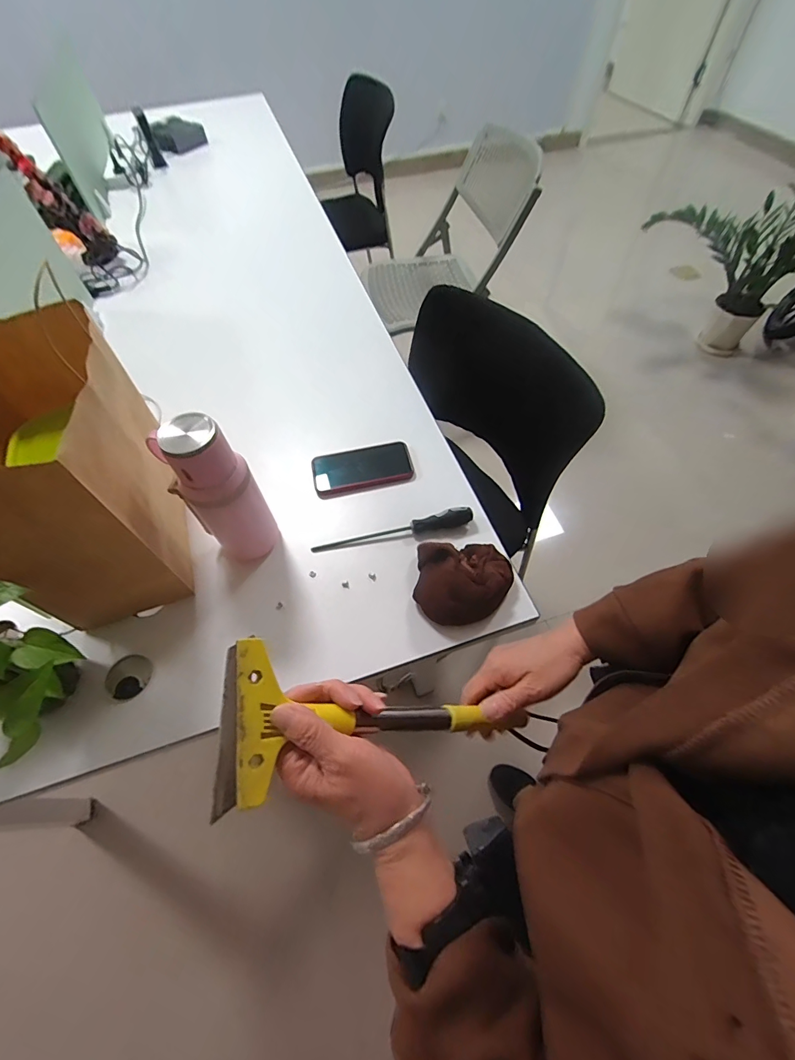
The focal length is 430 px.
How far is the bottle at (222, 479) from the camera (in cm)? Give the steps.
Opposite edges: (166, 421), (268, 555)
Real size across the line of sight ~ 21.2 cm
Size in pixels = sqrt((268 - 166)**2 + (555 - 421)**2) = 168 px
Distance from the camera = focal length * real size / size in pixels = 430 * 21.2 / 168 = 54.3 cm
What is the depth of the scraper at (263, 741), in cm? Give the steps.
Opposite edges: (210, 816), (486, 718)
Real size across the line of sight ~ 22.1 cm
Size in pixels = sqrt((486 - 210)**2 + (816 - 718)**2) = 293 px
Distance from the camera = focal length * real size / size in pixels = 430 * 22.1 / 293 = 32.4 cm
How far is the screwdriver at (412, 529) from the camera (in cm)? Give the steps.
Opposite edges: (315, 553), (471, 510)
Real size across the line of sight ~ 23.6 cm
Size in pixels = sqrt((471 - 315)**2 + (553 - 510)**2) = 162 px
Distance from the camera = focal length * real size / size in pixels = 430 * 23.6 / 162 = 62.6 cm
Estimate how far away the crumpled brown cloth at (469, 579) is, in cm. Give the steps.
Opposite edges: (416, 582), (513, 582)
Real size across the line of sight ~ 12.8 cm
Size in pixels = 513 - 416 = 97 px
Distance from the camera = focal length * real size / size in pixels = 430 * 12.8 / 97 = 56.7 cm
